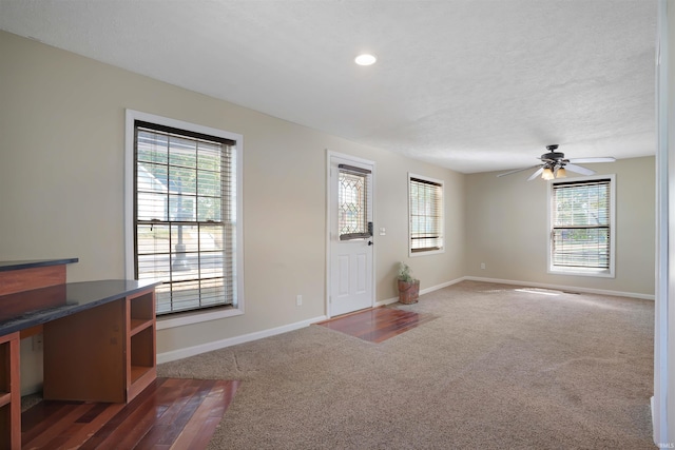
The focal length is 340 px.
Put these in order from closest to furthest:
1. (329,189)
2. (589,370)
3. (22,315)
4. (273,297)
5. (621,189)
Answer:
(22,315), (589,370), (273,297), (329,189), (621,189)

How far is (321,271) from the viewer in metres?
4.41

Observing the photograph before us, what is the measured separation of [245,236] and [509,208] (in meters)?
5.87

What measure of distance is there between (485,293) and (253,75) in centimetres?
543

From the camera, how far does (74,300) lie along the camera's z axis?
75.3 inches

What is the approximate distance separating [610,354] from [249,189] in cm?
391

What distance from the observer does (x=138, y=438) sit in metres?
1.93

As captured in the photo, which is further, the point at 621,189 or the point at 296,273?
the point at 621,189

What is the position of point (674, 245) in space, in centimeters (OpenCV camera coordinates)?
(99, 6, 101)

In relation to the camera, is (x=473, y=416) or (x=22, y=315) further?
(x=473, y=416)

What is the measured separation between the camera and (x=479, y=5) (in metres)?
1.92

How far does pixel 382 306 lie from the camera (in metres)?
5.31

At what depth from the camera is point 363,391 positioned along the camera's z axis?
254cm

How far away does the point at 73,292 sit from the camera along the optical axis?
7.06 ft

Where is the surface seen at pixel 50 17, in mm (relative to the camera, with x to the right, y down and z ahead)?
(-1762, -1274, 2104)

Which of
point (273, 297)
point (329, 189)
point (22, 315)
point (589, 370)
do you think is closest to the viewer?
point (22, 315)

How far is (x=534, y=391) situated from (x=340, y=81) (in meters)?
2.88

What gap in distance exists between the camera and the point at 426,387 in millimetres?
2607

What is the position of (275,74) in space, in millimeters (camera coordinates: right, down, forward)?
(-507, -1238, 2816)

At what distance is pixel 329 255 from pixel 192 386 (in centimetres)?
232

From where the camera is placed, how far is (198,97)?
326 centimetres

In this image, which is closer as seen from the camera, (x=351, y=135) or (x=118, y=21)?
(x=118, y=21)

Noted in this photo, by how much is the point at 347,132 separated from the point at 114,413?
3.68 metres
